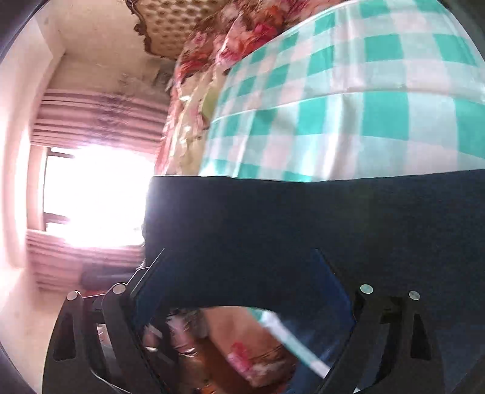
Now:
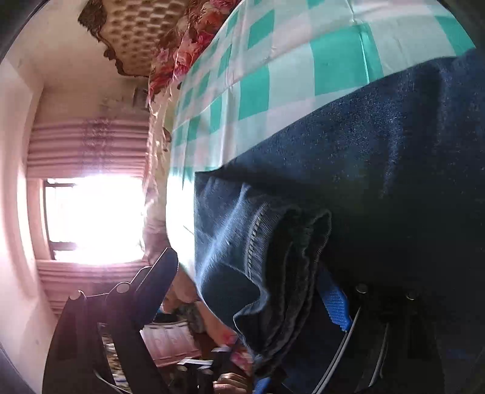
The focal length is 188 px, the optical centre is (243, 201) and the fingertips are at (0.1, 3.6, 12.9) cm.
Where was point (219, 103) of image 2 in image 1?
[321, 105]
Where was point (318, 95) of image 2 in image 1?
[461, 152]
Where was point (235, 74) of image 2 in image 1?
[349, 82]
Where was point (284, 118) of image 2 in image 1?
[432, 161]
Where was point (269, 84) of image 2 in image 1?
[409, 114]
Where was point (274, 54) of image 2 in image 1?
[411, 86]
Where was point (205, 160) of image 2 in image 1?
[287, 164]
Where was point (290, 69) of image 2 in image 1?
[435, 113]
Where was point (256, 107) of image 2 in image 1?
[391, 131]
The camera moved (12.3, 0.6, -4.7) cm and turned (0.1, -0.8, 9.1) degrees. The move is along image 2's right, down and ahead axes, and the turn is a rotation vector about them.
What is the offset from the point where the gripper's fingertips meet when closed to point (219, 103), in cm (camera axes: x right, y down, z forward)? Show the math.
Same point in image 1: (321, 105)
Lens distortion: too large to triangulate
Depth by eye: about 26.1 cm
Right of the camera: about -3.7 cm
Down from the camera: about -15.2 cm
From the fingertips = (right, down, depth) - fingertips = (-3.7, -15.2, 26.1) - (0.1, 3.6, 12.9) = (-3.8, -18.8, 13.2) cm
Between the fingers? no
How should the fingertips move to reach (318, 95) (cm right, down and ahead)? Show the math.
Same point in image 1: (461, 152)
Lens distortion: too large to triangulate
Depth by eye: about 11.2 cm
Right of the camera: about 5.4 cm
Down from the camera: about -7.7 cm
From the fingertips = (right, down, depth) - fingertips = (5.4, -7.7, 11.2) - (0.1, 3.6, 12.9) = (5.3, -11.3, -1.7) cm
Between the fingers? no
